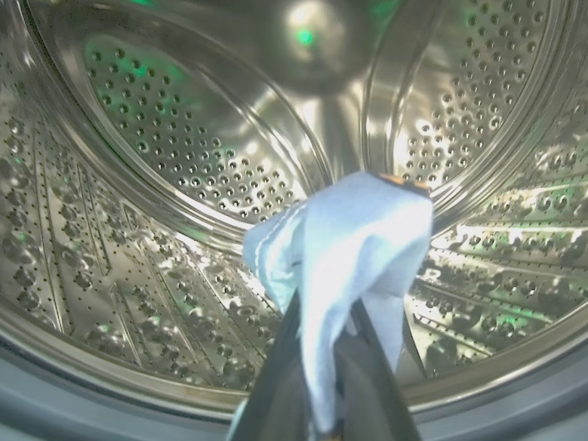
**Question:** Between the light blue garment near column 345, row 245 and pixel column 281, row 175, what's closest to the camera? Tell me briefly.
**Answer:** The light blue garment near column 345, row 245.

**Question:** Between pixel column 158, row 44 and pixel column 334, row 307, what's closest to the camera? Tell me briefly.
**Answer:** Pixel column 334, row 307.

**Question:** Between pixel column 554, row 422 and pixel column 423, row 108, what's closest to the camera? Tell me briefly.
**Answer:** Pixel column 554, row 422.

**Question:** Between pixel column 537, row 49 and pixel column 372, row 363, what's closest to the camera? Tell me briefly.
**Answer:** Pixel column 372, row 363.

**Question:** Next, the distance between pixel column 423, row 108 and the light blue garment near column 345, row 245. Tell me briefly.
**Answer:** ~12.5 in

